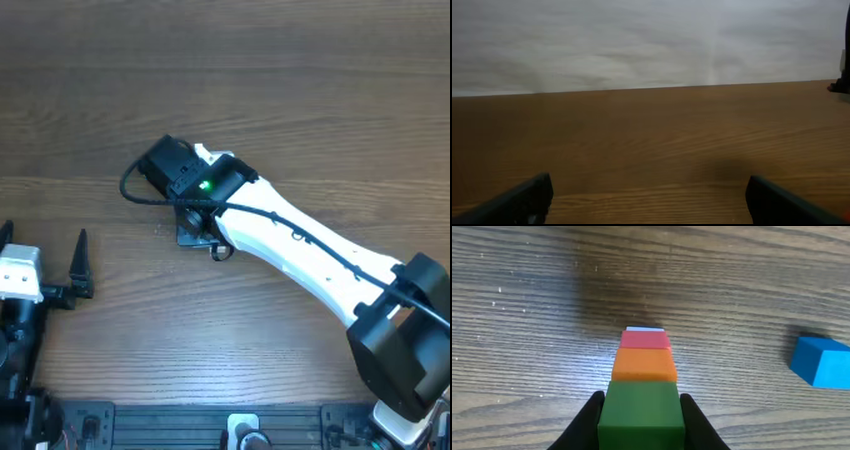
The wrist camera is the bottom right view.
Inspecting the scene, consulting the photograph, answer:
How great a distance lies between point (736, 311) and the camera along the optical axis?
17.2 centimetres

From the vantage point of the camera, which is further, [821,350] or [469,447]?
[469,447]

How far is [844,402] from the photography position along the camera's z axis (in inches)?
7.84

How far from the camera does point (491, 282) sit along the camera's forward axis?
157 mm

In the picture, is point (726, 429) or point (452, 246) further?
point (726, 429)

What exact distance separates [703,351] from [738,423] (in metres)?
0.069

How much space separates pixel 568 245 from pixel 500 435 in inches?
6.10

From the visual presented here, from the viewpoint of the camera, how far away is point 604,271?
0.520ft

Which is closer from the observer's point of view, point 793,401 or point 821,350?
point 821,350

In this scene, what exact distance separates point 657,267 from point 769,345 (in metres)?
0.097

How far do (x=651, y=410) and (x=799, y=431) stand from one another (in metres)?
0.180

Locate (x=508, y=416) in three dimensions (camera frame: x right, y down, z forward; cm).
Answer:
(-10.9, 6.0, 18.7)

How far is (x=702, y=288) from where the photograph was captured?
0.165 meters

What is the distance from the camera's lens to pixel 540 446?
0.648 feet

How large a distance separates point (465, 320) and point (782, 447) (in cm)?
25.8

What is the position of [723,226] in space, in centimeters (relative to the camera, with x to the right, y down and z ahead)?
(4.5, -6.9, 15.4)

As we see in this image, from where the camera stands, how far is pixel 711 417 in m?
0.197

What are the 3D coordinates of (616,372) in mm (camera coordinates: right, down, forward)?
(-14, 13, 99)

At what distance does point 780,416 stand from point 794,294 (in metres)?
0.095

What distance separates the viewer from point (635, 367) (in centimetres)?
10.3

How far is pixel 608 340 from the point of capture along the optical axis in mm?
173
